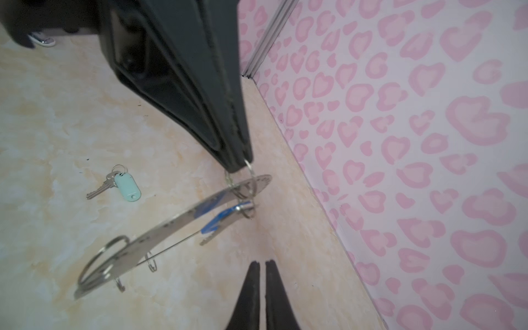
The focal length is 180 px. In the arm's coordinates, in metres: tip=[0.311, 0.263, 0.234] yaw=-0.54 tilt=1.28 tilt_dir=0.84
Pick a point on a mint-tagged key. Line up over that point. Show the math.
Mint-tagged key: pixel (125, 186)
Spot straight below the gripper: (165, 319)
Gap right in the image ≈ -0.113 m
Gap up in the image ≈ 0.144 m
Image right, in the arm's axes = (cos(yaw), sin(yaw)) = (cos(-0.54), sin(-0.54)) = (0.858, -0.514)
Image up, in the arm's axes = (-sin(yaw), cos(yaw)) = (0.514, 0.858)
Move = gap right · image right + gap up · image up = -0.113 · (0.858, -0.514) + 0.144 · (0.514, 0.858) = (-0.023, 0.182) m
Target = tip + move = (0.311, 0.263) + (-0.023, 0.182) = (0.288, 0.445) m
Length of the move = √((-0.023)² + 0.182²) = 0.183 m
Already lined up (within 0.02 m)? 0.183 ≥ 0.02, so no
